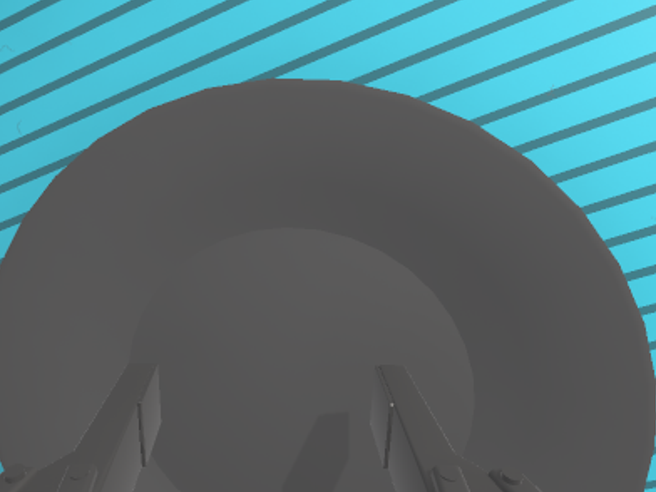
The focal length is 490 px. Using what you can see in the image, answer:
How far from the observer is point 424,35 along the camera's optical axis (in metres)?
0.172

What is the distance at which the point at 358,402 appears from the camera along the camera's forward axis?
0.658 ft

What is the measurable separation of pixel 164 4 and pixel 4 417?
177 mm

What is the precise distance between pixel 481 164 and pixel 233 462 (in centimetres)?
15.8

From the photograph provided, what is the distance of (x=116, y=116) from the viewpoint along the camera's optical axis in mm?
181

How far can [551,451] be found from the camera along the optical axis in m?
0.191

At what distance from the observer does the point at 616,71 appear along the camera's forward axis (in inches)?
6.82

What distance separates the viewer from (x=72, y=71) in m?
0.178

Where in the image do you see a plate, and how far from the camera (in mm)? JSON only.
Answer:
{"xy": [287, 335], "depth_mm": 195}

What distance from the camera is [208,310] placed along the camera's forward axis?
19.4 cm

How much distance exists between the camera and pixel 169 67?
17.7 cm

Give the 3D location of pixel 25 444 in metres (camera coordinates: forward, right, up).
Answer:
(0.193, -0.128, -0.084)

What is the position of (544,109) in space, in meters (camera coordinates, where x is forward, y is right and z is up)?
(0.177, 0.074, 0.047)
